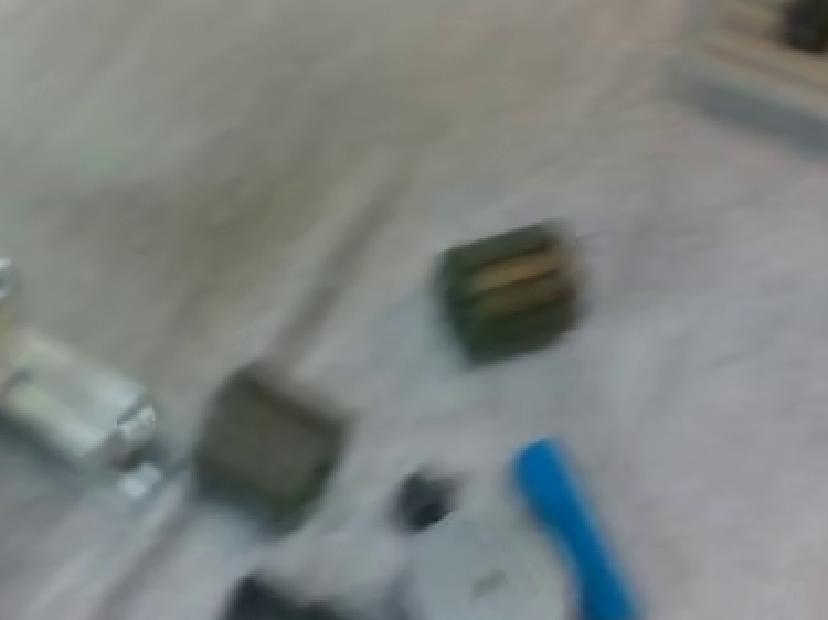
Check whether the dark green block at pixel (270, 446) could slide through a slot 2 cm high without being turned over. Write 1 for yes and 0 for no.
0
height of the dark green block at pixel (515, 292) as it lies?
In this pose, the height of the dark green block at pixel (515, 292) is 3.2 cm.
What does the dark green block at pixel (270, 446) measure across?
To fit around the dark green block at pixel (270, 446), the fingers should spread 4.1 cm.
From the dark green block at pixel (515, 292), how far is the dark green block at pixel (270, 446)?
From the dark green block at pixel (515, 292) to the dark green block at pixel (270, 446) it is 10.2 cm.
